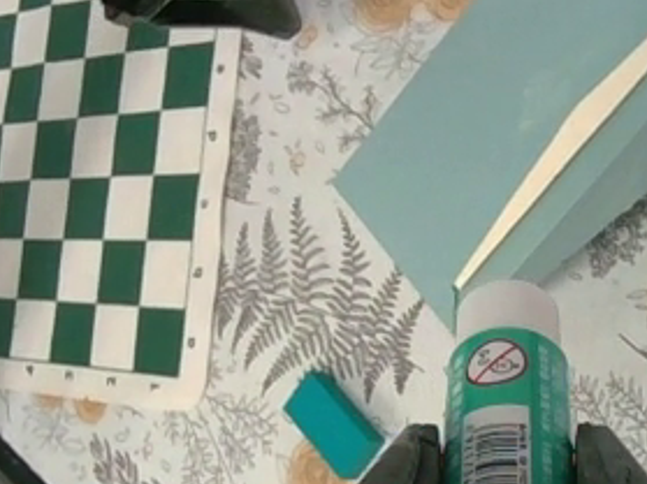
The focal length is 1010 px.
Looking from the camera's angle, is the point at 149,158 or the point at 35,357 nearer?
the point at 149,158

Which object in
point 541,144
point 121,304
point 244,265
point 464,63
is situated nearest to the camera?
point 541,144

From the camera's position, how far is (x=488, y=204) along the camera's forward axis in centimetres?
44.7

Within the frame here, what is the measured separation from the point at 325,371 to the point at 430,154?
117 mm

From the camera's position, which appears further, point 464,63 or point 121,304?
point 121,304

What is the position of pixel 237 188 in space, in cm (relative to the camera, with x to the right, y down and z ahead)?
(-4.3, -2.7, 55.2)

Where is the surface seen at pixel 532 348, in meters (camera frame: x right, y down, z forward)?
(0.032, 0.016, 0.151)

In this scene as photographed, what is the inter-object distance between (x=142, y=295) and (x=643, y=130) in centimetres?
30.3

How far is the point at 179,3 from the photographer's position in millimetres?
454

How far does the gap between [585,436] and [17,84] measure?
2.027 ft

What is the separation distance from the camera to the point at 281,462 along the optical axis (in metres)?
0.503

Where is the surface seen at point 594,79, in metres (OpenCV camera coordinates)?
(0.116, -0.070, 0.422)

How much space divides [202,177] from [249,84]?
0.056 metres

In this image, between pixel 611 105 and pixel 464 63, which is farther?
pixel 464 63

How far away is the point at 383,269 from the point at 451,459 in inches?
13.51

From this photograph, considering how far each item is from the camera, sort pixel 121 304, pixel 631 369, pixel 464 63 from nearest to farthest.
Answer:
pixel 631 369
pixel 464 63
pixel 121 304

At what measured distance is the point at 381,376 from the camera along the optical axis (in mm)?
471

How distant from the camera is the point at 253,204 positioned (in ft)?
1.777

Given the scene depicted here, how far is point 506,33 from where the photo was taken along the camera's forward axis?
0.456 m

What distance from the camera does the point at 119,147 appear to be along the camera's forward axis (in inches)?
24.34

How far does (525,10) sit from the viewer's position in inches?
17.80

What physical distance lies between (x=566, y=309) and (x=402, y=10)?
0.176 m

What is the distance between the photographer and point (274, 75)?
548 millimetres
